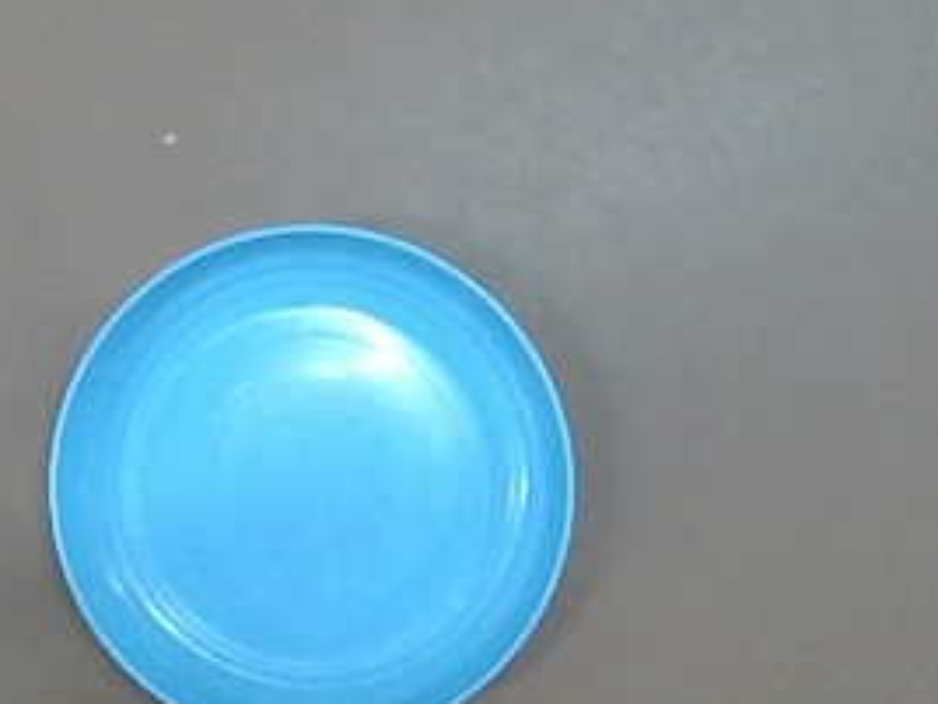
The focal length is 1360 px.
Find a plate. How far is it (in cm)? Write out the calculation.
Position in the image: (309, 471)
Opposite edges: (50, 485), (572, 485)
Size in the image = 572 - 50 = 522 px
Actual size ≈ 19.6 cm
Depth = focal length × actual size / size in the image = 1360 × 19.6 / 522 = 51.1 cm
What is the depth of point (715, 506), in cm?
52.8
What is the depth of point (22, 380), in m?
0.529
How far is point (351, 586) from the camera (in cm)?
52.4
